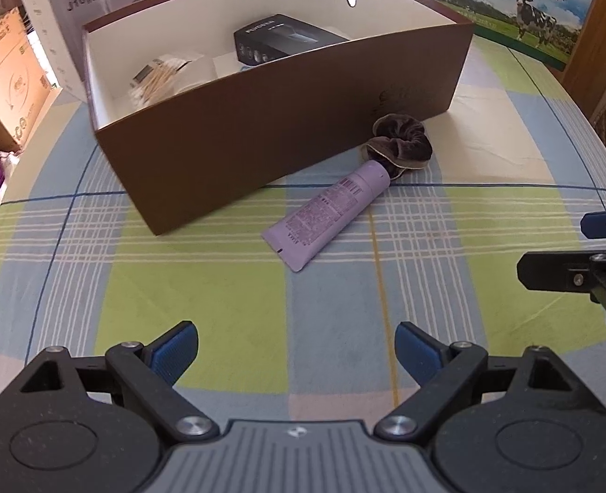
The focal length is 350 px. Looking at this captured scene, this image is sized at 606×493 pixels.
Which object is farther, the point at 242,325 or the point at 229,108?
the point at 242,325

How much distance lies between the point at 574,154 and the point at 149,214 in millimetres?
477

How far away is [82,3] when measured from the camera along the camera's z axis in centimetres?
26.4

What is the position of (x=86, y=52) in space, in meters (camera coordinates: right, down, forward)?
(-0.204, -0.183, 0.243)

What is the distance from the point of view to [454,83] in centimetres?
31.5

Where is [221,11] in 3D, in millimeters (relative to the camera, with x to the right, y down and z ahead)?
(-100, -292, 353)

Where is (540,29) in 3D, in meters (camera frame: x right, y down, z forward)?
(0.404, -0.363, 0.396)

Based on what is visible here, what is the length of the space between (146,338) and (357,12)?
456mm

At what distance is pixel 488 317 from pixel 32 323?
1.231 ft

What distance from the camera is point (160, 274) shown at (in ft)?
0.842

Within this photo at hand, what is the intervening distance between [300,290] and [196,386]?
10.1 cm

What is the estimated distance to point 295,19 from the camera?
380 mm

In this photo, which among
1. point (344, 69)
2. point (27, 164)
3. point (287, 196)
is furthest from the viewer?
point (27, 164)

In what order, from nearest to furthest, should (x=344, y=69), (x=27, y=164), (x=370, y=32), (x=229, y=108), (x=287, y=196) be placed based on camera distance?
1. (x=229, y=108)
2. (x=344, y=69)
3. (x=287, y=196)
4. (x=27, y=164)
5. (x=370, y=32)

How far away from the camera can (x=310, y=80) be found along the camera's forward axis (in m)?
0.226

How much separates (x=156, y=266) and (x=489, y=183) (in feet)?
1.026

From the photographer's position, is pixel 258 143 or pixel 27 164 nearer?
pixel 258 143

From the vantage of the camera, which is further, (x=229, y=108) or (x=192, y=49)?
(x=192, y=49)

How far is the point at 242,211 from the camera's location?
28.8 centimetres

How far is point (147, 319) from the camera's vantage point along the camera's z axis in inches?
9.32

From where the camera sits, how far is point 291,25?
1.209ft

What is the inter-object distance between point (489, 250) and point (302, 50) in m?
0.277

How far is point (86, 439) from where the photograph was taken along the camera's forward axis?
0.049 m
